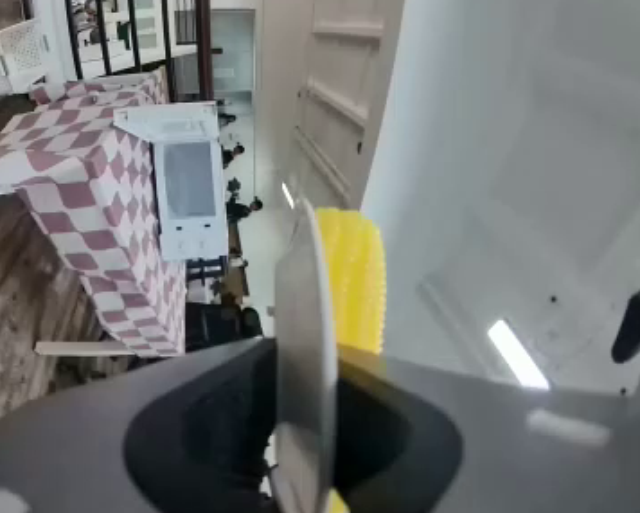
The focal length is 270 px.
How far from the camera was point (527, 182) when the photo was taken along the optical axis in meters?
2.11

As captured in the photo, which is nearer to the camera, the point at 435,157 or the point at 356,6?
the point at 435,157

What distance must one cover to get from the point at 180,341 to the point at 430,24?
7.382 feet

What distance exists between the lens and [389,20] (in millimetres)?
1321

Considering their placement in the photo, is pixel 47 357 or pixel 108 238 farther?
pixel 47 357

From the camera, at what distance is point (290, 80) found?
4.76 meters

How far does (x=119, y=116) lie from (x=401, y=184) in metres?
2.17

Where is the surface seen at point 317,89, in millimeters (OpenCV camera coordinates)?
(31, -3277, 4734)

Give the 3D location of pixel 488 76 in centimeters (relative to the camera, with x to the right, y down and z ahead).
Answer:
(136.3, -131.1, 169.5)

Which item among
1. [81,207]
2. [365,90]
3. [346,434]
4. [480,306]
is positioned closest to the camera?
[346,434]

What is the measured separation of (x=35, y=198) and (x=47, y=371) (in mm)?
1172

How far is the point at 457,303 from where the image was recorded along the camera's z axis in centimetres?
324.8

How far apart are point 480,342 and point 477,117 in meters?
2.38

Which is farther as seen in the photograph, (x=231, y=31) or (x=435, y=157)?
(x=231, y=31)

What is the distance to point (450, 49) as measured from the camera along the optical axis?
147.0cm

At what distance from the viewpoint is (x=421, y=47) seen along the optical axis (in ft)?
4.64

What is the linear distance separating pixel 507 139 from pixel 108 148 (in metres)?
2.96

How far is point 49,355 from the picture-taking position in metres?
0.98

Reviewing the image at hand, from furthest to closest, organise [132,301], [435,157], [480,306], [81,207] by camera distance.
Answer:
1. [480,306]
2. [435,157]
3. [132,301]
4. [81,207]

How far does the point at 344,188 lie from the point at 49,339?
14.653ft

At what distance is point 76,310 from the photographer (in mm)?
1271

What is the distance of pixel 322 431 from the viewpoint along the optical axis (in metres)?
0.09

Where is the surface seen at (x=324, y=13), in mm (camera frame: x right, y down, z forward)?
(248, -4406, 3814)
